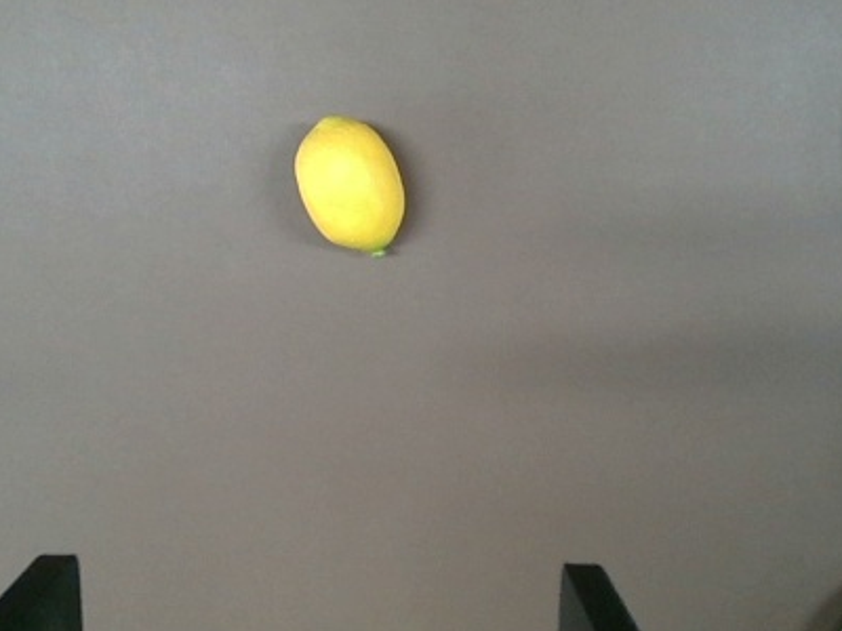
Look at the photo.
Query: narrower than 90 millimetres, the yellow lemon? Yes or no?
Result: yes
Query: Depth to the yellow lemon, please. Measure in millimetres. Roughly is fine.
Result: 490 millimetres
